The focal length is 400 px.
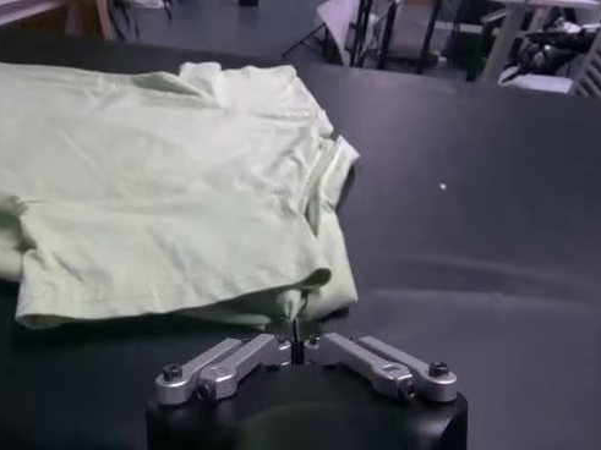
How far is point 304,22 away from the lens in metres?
3.72

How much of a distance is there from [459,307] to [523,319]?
0.121ft

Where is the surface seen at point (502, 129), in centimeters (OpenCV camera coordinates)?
(21.4, -10.2, 44.3)

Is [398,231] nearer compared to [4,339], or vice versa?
[4,339]

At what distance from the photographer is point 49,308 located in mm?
204

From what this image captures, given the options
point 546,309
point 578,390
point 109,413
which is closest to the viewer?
point 109,413

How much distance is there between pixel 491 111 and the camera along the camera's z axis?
0.47 metres

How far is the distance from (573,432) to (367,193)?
0.20 metres

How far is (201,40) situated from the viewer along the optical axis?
3.12m

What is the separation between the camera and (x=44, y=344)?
20.7 centimetres

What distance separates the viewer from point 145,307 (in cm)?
21.7

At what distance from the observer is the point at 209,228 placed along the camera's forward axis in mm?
266

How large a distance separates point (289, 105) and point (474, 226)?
0.22 m

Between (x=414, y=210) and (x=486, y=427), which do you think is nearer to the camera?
(x=486, y=427)

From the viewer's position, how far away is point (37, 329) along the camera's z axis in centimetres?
21.2

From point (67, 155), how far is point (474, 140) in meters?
0.38

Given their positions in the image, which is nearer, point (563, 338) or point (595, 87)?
point (563, 338)

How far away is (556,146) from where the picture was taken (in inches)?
16.68

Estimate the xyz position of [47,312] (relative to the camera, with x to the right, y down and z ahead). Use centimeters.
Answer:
(-13.4, 4.6, 20.3)

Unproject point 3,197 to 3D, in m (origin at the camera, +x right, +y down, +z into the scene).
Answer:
(-0.208, -0.019, 0.266)

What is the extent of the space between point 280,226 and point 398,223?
9.2 cm

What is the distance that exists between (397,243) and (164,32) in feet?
11.62

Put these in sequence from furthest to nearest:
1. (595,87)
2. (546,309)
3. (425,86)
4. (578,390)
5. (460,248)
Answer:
(595,87)
(425,86)
(460,248)
(546,309)
(578,390)
